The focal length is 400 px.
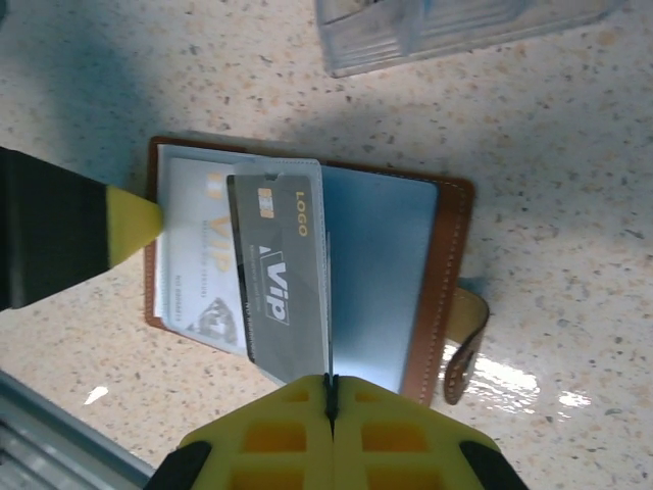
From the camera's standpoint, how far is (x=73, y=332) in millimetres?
268

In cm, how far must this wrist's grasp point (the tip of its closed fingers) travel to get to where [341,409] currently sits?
2.1

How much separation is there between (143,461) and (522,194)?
0.28 meters

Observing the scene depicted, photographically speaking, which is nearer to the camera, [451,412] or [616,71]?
[616,71]

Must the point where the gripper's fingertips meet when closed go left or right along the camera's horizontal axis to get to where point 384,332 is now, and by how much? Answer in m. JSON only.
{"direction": "right", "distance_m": 0.021}

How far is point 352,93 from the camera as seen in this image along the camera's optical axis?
0.523ft

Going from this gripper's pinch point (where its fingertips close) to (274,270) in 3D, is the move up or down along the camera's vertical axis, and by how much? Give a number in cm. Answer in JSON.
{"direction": "up", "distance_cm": 2.7}

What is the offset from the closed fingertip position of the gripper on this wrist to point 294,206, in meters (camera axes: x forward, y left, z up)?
(0.043, 0.013, 0.049)

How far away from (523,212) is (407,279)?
0.05 meters

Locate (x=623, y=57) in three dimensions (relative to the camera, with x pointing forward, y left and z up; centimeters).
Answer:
(12.3, -9.2, 5.9)

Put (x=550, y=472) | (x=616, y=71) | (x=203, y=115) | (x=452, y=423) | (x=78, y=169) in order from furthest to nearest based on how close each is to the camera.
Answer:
(x=78, y=169) → (x=203, y=115) → (x=550, y=472) → (x=616, y=71) → (x=452, y=423)

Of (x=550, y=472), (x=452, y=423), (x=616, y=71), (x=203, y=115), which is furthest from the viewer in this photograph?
(x=203, y=115)

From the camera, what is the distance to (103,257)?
16.6 centimetres

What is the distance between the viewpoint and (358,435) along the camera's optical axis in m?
0.07

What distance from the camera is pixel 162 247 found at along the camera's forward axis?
0.662 ft

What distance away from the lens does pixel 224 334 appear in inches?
7.64

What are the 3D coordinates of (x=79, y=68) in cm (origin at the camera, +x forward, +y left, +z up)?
(21.7, 13.7, 9.9)

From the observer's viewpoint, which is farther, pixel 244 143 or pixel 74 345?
pixel 74 345

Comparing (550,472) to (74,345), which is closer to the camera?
(550,472)

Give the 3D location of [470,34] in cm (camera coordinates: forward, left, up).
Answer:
(13.8, -5.0, 7.5)

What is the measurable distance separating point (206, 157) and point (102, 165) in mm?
85

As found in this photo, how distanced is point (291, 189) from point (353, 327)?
6.6 centimetres

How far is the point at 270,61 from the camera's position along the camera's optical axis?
0.17m

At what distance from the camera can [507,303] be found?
0.15 meters

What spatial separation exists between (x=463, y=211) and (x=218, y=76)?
0.12m

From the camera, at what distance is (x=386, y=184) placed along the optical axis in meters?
0.15

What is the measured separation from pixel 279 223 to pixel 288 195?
0.01 m
